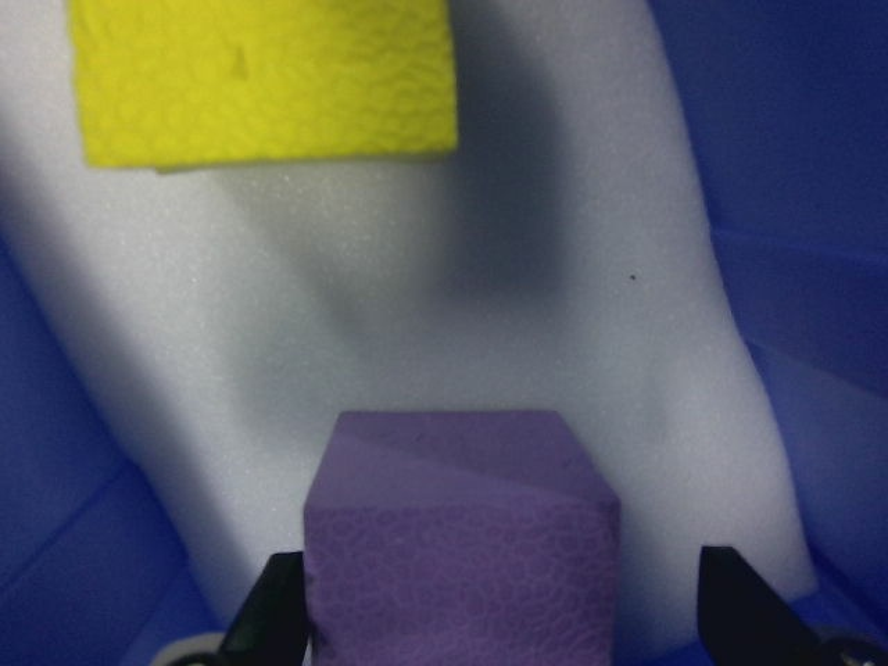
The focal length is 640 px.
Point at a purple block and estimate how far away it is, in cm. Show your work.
Pixel: (458, 534)
Edges: (305, 539), (618, 539)
Span in pixels = 618 − 305 = 313 px
True span ≈ 6.0 cm
Distance from the camera = focal length × true span / span in pixels = 640 × 6.0 / 313 = 12.3 cm
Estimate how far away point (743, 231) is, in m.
0.155
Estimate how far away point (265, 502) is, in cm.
18.0
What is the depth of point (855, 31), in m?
0.098
